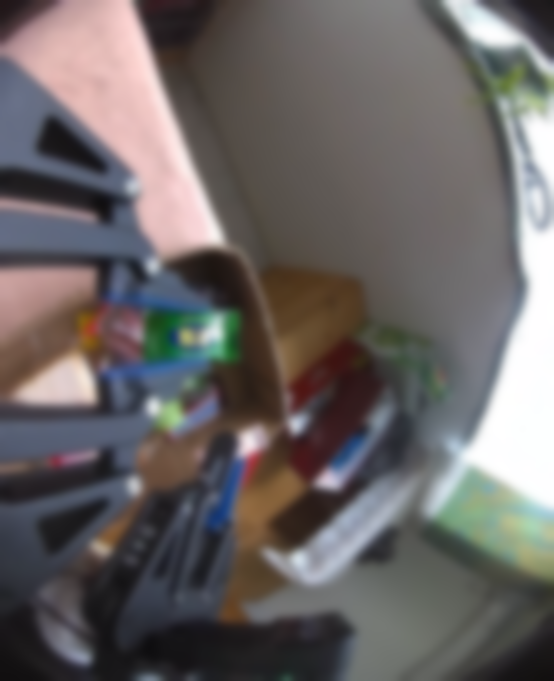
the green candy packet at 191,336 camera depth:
4.6 in
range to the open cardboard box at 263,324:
7.5 in
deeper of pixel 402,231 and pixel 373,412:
Pixel 373,412
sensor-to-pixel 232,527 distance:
5.6 in
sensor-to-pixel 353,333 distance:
29.4 in
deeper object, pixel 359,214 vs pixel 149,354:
Pixel 359,214
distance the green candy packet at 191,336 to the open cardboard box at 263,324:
3.1 in
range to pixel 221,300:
7.8 in
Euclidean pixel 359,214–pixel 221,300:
20.2 in
